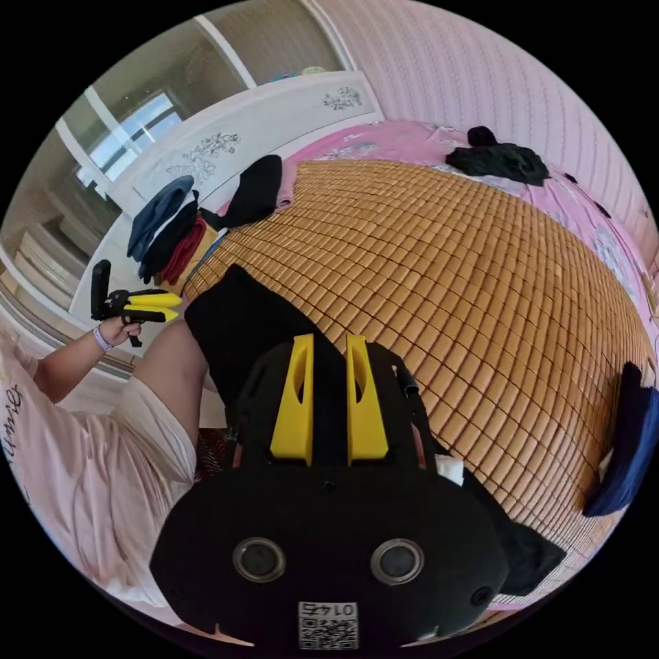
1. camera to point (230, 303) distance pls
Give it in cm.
39.9 cm
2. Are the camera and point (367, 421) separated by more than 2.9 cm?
yes
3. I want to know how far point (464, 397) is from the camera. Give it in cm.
20.4 cm
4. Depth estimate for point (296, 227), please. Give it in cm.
45.6 cm
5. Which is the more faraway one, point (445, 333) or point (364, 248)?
point (364, 248)
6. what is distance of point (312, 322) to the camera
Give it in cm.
31.7 cm
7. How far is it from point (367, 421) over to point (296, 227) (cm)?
51.3 cm
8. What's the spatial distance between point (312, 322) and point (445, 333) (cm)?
20.8 cm
